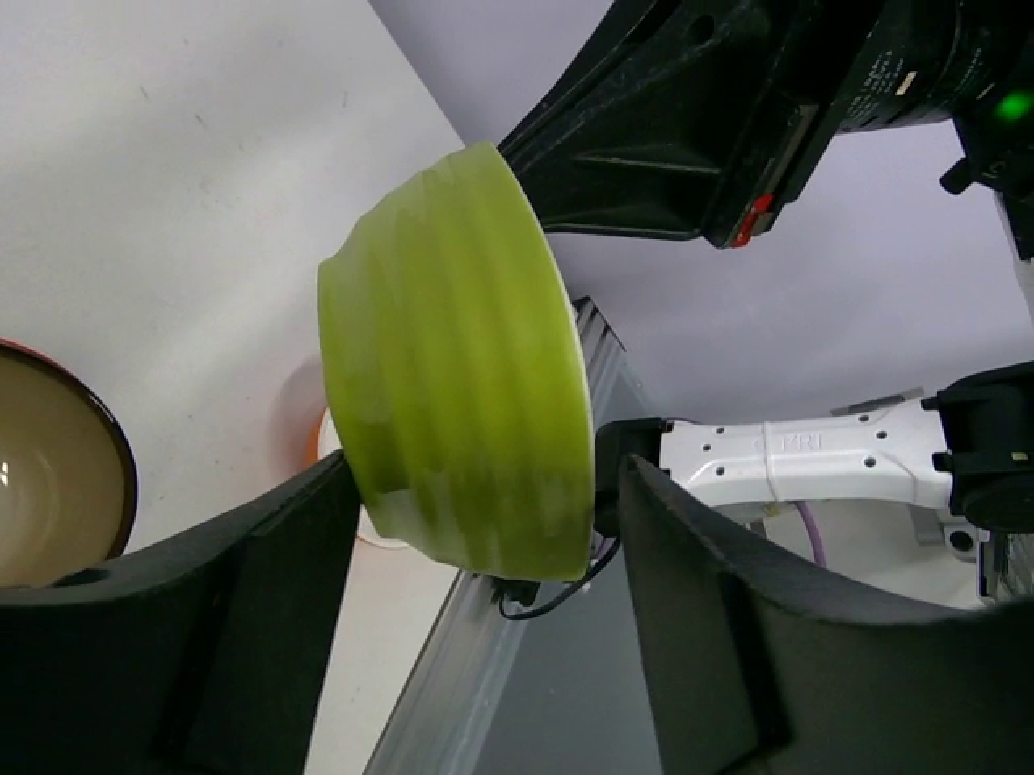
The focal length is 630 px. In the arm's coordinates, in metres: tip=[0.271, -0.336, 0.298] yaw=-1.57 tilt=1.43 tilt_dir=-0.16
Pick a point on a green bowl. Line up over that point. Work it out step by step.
Green bowl: pixel (458, 391)
Where the gripper would land: (81, 588)
Gap right in the image ≈ -0.033 m (as if seen from straight overhead; perspective puts the point's pixel right of the landing spot)
Gap up in the image ≈ 0.000 m
Image right, in the arm's axes = (cos(yaw), sin(yaw)) = (cos(-1.57), sin(-1.57)) = (0.001, -1.000)
Image up, in the arm's axes = (-sin(yaw), cos(yaw)) = (1.000, 0.001)
Move = gap right · image right + gap up · image up = -0.033 · (0.001, -1.000) + 0.000 · (1.000, 0.001) = (0.000, 0.033) m
New position = tip + move = (0.271, -0.336) + (0.000, 0.033) = (0.271, -0.303) m
Distance to move = √(0.000² + 0.033²) = 0.033 m
Already lined up (within 0.02 m)? 0.033 ≥ 0.02, so no
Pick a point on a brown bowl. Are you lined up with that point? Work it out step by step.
Brown bowl: pixel (67, 456)
Where the gripper would land: (81, 588)
Gap right in the image ≈ -0.043 m
Gap up in the image ≈ 0.038 m
Image right, in the arm's axes = (cos(yaw), sin(yaw)) = (cos(-1.57), sin(-1.57)) = (0.001, -1.000)
Image up, in the arm's axes = (-sin(yaw), cos(yaw)) = (1.000, 0.001)
Move = gap right · image right + gap up · image up = -0.043 · (0.001, -1.000) + 0.038 · (1.000, 0.001) = (0.038, 0.043) m
New position = tip + move = (0.271, -0.336) + (0.038, 0.043) = (0.309, -0.293) m
Distance to move = √(0.038² + 0.043²) = 0.057 m
Lined up (within 0.02 m)? 0.057 ≥ 0.02, so no
